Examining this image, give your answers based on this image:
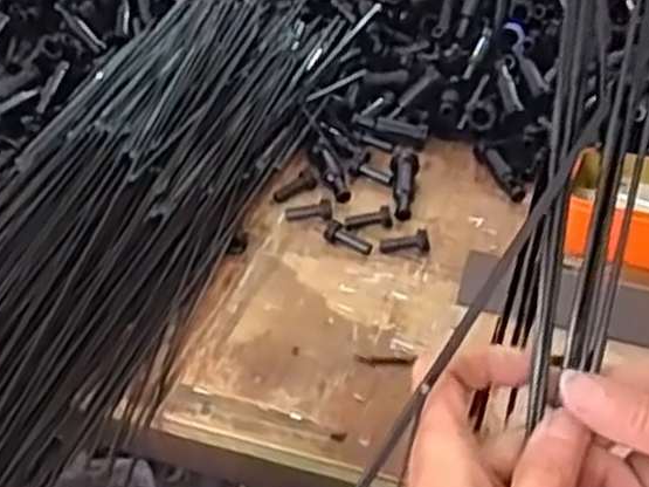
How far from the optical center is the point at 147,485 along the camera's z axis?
3.881ft

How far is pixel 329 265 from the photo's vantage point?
697 mm

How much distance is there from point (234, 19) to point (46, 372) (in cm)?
38.2

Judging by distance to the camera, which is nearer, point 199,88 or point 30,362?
point 30,362

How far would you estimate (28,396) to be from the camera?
59.9 cm

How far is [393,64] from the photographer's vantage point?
2.790ft

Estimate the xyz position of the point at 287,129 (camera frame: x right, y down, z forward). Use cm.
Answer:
(-3.2, -9.6, 77.2)

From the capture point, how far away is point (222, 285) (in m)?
0.69

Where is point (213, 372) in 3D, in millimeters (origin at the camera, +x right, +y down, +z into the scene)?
(-75, 86, 624)

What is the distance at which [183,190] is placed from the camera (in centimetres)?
70.6

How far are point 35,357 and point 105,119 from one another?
23.4cm

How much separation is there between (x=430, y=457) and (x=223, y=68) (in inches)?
20.99

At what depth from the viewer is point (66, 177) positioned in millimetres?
715

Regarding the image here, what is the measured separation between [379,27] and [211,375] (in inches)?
15.48

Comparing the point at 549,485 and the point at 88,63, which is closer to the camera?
the point at 549,485

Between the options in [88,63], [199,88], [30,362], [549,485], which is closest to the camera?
[549,485]

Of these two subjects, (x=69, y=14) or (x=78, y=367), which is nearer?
(x=78, y=367)

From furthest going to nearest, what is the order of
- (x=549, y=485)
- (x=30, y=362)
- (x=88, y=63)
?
(x=88, y=63), (x=30, y=362), (x=549, y=485)

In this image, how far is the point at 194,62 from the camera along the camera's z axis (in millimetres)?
795

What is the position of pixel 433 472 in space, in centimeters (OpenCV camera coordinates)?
(3.7, 7.8, 32.3)

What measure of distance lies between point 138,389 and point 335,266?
0.17 metres

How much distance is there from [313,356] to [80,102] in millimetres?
348

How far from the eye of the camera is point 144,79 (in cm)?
81.1
